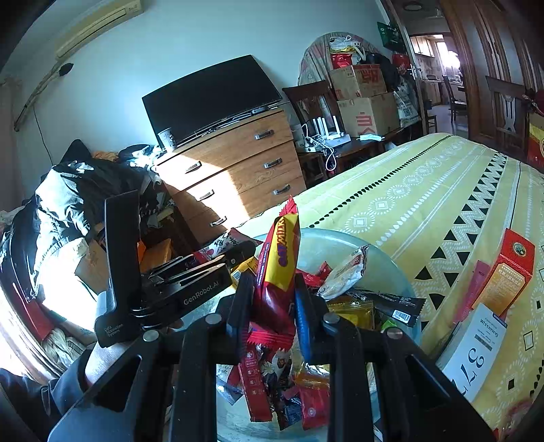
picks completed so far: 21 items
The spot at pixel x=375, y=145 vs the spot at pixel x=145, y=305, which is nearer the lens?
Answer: I'd say the spot at pixel x=145, y=305.
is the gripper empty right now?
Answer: No, it's holding a wrapped item.
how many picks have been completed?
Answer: 21 items have been picked so far.
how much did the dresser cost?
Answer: Can't tell from a photo.
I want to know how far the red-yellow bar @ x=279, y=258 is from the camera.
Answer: The camera is 0.106 metres from the red-yellow bar @ x=279, y=258.
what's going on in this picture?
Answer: A black gripper holds a shiny wrapped snack over a round bin of assorted packets, in a room with a patterned tablecloth, a wooden dresser and a TV.
